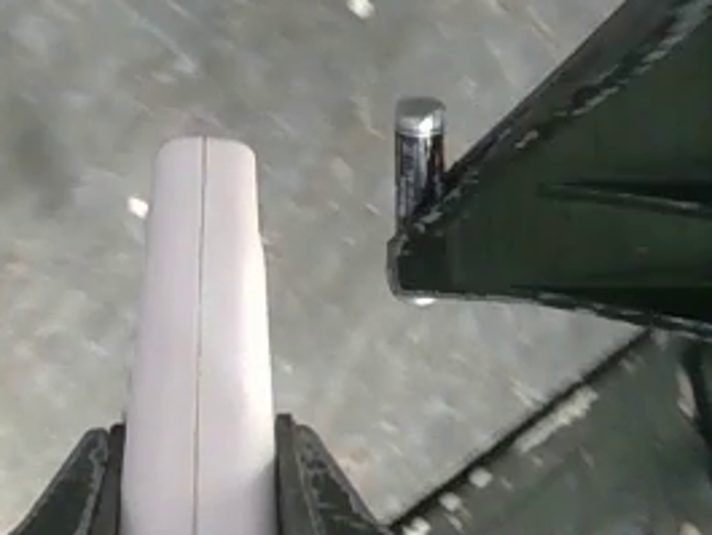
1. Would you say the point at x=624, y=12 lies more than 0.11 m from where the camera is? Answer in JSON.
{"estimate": true}
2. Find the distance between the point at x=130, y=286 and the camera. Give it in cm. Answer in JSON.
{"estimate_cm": 29.9}
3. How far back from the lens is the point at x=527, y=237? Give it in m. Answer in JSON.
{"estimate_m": 0.219}
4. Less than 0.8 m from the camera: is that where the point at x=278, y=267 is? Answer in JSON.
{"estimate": true}
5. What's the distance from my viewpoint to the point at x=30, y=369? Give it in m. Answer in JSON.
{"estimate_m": 0.281}
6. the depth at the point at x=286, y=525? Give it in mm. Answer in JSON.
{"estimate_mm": 113}
